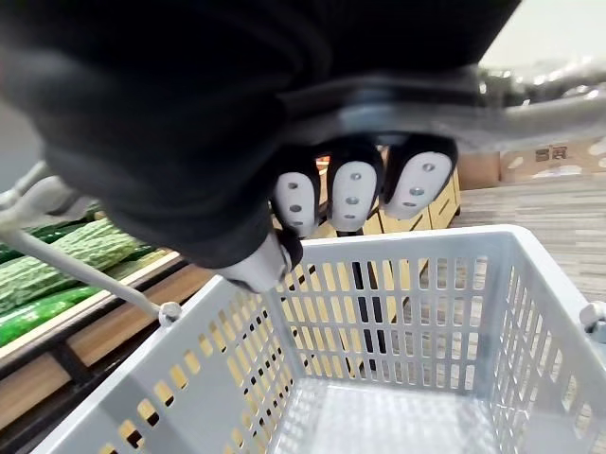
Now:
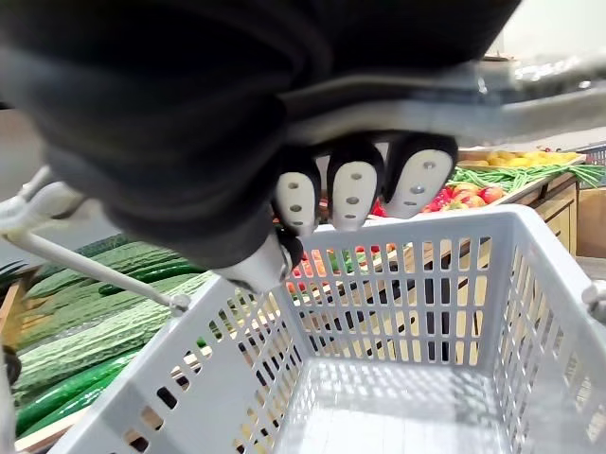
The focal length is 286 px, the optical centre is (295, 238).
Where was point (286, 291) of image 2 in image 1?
hidden
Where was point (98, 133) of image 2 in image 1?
on the gripper
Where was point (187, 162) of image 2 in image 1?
on the gripper
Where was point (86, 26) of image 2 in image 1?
on the gripper
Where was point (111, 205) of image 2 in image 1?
on the gripper
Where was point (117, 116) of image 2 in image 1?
on the gripper
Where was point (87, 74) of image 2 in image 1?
on the gripper
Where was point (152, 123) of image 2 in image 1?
on the gripper
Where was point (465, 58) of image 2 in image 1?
on the gripper
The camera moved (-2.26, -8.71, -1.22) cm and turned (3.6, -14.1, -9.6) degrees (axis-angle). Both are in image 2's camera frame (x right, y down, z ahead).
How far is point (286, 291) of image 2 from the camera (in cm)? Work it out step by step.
Match in image 1: hidden, so can't triangulate
Estimated depth ≈ 33.2 cm
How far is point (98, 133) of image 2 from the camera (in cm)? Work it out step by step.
Match in image 1: it moves with the camera, so can't triangulate
Estimated depth ≈ 4.6 cm
